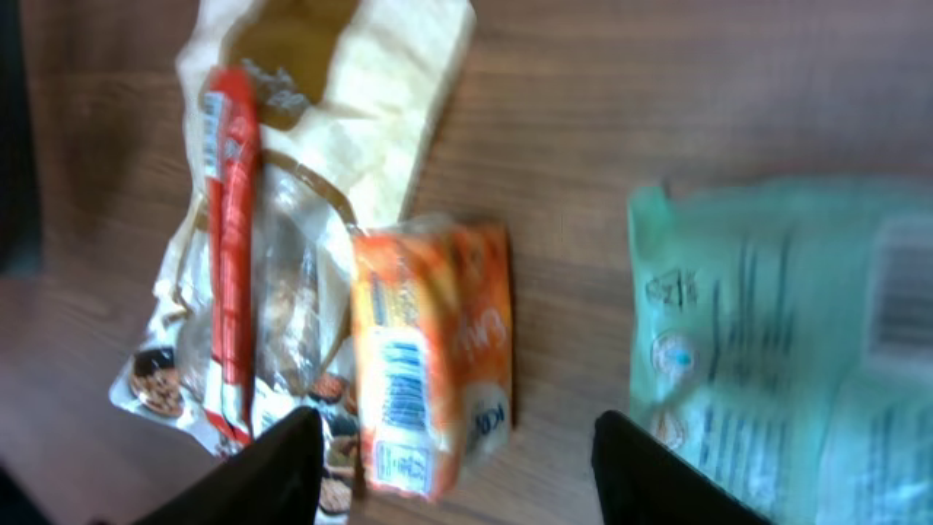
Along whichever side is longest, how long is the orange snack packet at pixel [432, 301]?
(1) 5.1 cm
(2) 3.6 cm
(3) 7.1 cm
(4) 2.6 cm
3
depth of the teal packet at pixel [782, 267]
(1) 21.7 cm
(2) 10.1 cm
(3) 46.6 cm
2
